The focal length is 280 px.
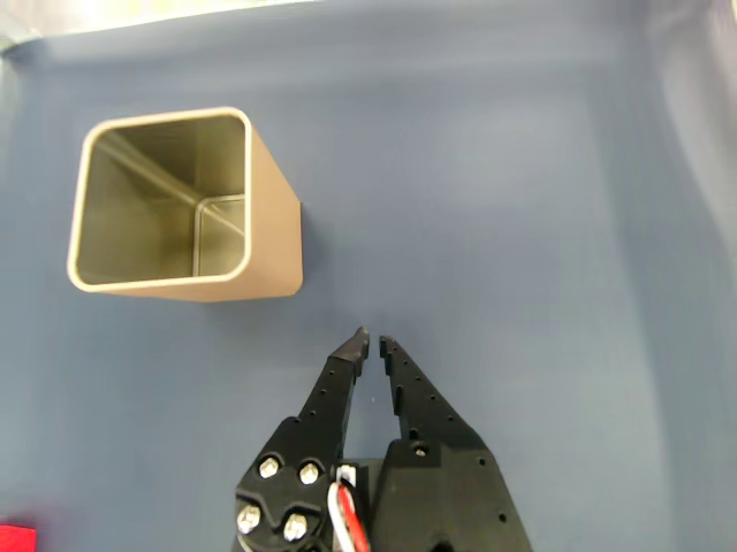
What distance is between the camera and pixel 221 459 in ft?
0.54

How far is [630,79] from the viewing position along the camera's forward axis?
7.14 inches

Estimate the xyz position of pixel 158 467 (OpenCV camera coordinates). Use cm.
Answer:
(-11.9, 11.3, 16.6)

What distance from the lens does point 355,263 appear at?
176 millimetres

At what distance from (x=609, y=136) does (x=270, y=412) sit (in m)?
0.27

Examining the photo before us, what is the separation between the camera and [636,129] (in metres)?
0.18

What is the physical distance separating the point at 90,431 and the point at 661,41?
44.7 cm

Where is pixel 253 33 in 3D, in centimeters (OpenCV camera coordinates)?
(-7.5, -17.1, 19.9)

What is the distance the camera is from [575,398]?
0.16 meters

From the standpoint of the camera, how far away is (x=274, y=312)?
0.572ft

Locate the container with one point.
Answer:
(271,246)

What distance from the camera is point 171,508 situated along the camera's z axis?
0.532 feet

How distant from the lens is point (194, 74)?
0.20 m

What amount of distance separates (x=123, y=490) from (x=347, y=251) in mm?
194

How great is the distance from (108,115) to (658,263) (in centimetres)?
37.0
